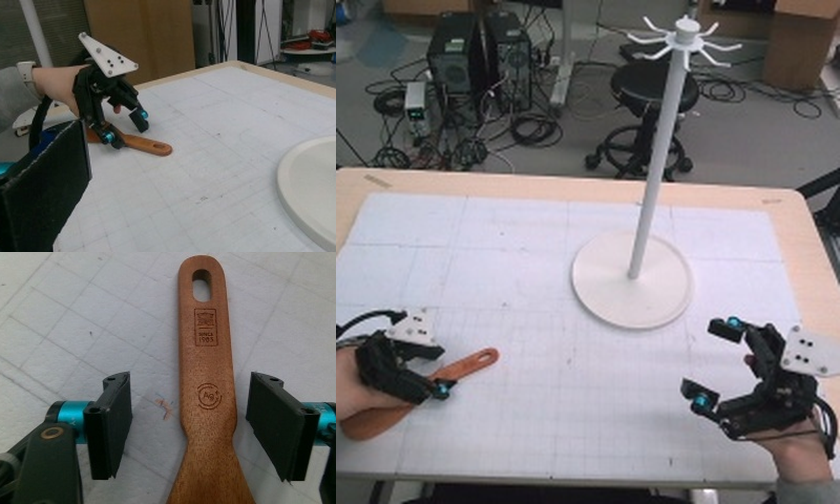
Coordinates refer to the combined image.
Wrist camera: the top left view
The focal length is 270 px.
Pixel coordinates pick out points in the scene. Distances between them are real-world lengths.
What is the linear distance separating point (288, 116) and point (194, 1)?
7.259 ft

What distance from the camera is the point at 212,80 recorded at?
0.668m

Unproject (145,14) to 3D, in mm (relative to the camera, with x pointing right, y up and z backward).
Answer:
(-168, 838, -1999)

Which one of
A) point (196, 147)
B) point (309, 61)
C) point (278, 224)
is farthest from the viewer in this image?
point (309, 61)

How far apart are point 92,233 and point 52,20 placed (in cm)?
281.7

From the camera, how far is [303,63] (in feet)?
9.240

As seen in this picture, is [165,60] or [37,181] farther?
[165,60]

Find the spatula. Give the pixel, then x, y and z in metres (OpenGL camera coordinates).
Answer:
(149, 147), at (-0.026, -0.032, -0.407)

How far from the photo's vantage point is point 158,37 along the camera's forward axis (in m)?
2.099

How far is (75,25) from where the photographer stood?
2.740 m

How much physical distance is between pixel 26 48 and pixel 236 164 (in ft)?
9.328

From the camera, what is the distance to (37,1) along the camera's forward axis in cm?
253.8

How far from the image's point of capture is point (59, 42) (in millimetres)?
2736

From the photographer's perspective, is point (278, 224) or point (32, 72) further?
point (32, 72)

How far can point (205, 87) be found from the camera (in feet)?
2.075

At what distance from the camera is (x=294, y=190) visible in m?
0.281

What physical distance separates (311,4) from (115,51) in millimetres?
3154

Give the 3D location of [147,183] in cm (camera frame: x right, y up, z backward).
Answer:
(-2.5, -7.3, -34.8)
